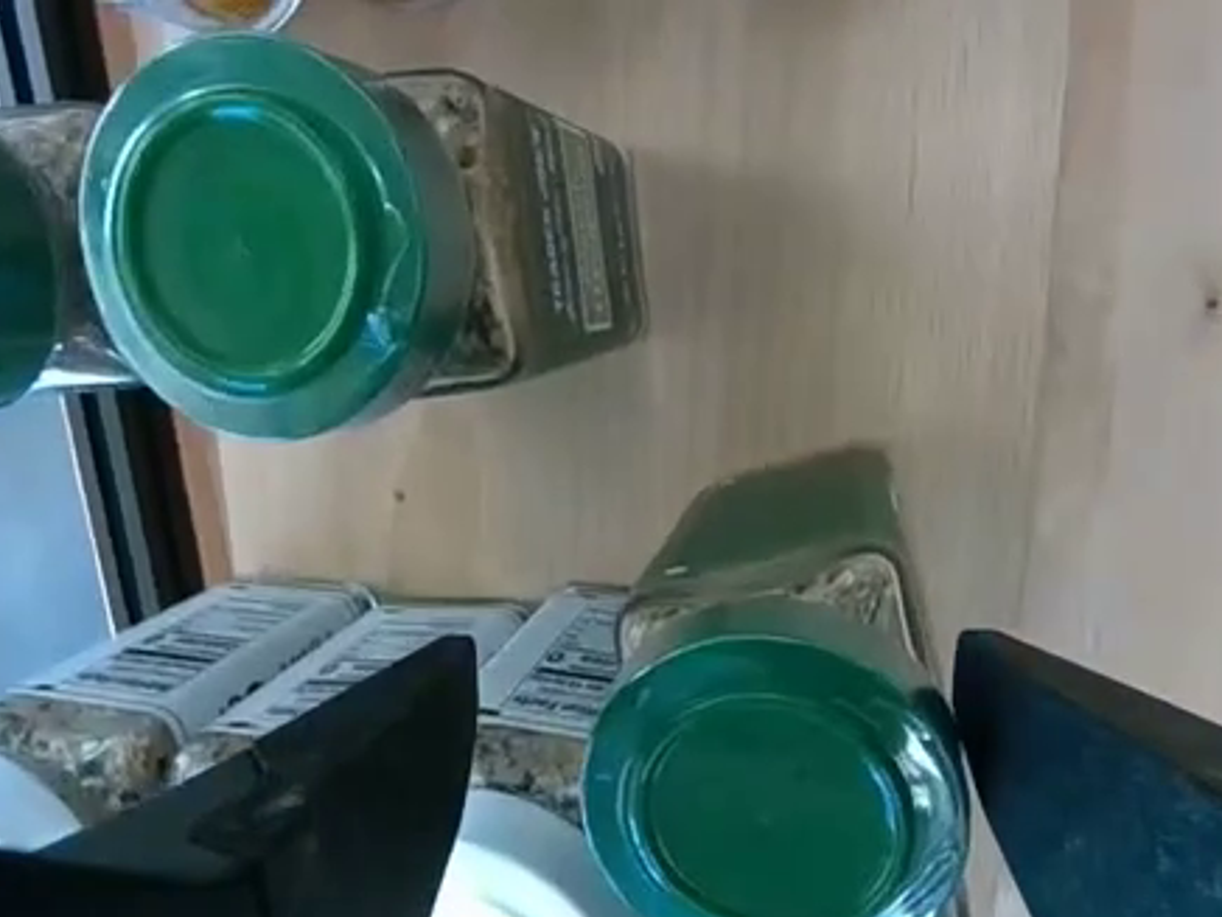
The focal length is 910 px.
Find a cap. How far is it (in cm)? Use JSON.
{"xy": [276, 220], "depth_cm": 9.8}
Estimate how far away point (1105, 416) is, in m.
0.22
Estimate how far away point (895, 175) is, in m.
0.18
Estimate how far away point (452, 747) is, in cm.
9.0
